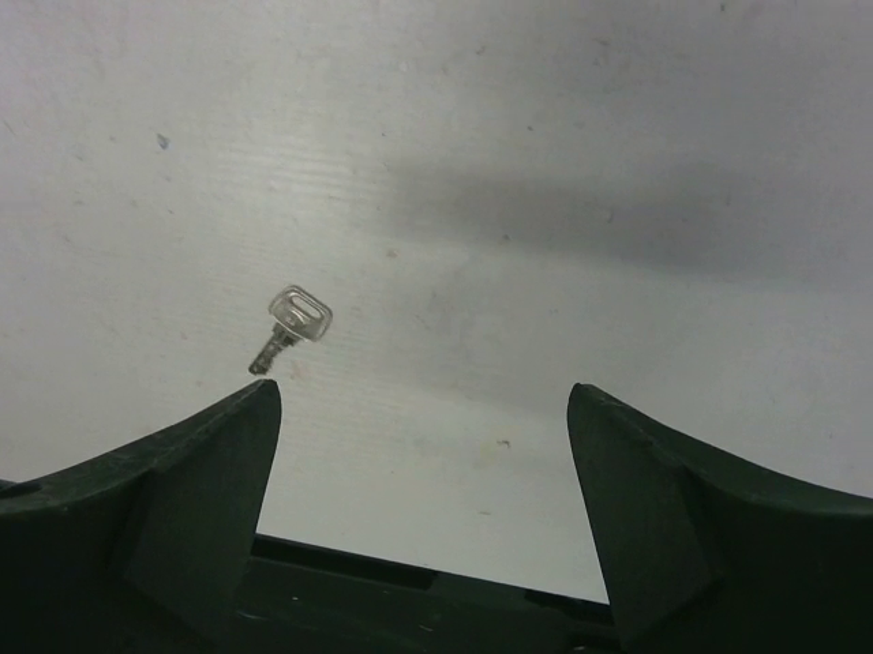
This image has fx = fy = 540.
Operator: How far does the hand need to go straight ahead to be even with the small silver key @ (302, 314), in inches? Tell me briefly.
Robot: The along-axis distance from the fingertips to the small silver key @ (302, 314) works out to 2.8in.
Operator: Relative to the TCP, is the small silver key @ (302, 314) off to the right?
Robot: no
